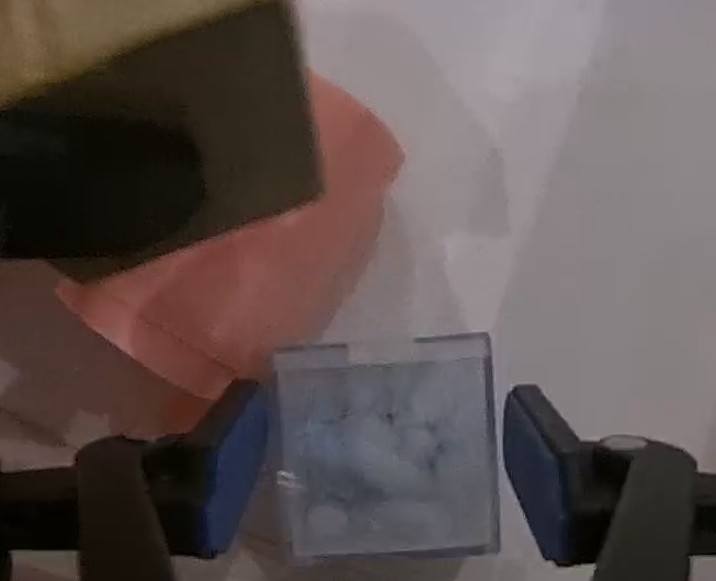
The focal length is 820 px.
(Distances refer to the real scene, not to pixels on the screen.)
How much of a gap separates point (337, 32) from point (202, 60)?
6.17 inches

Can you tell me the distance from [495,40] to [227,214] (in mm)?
140

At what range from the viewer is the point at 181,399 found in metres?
0.216

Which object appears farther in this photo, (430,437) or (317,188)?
(430,437)

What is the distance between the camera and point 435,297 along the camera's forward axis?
0.708 feet

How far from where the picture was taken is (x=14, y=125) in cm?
7.3

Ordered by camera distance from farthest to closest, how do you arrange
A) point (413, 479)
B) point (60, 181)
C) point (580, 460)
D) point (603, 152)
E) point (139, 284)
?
point (603, 152) → point (139, 284) → point (413, 479) → point (580, 460) → point (60, 181)

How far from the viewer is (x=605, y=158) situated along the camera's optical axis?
0.706 feet

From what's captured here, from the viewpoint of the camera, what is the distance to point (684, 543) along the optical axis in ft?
0.246

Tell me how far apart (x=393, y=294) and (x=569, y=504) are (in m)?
0.122

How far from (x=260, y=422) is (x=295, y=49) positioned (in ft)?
0.233

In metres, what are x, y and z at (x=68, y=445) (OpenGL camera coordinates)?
(-0.081, -0.045, -0.220)

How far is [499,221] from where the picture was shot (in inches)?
8.52

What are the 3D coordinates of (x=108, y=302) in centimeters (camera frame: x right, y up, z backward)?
(-5.2, -0.3, -16.6)

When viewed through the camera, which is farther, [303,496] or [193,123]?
[303,496]

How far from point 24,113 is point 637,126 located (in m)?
0.181

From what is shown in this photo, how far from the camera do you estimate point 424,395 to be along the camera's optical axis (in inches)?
5.45

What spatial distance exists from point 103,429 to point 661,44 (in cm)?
19.1

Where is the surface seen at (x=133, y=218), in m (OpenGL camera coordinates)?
(-0.025, 0.008, -0.089)

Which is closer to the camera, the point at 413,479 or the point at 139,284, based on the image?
the point at 413,479

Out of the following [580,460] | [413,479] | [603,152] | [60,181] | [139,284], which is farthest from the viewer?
[603,152]

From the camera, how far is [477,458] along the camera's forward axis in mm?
138

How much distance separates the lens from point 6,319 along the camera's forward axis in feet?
0.733
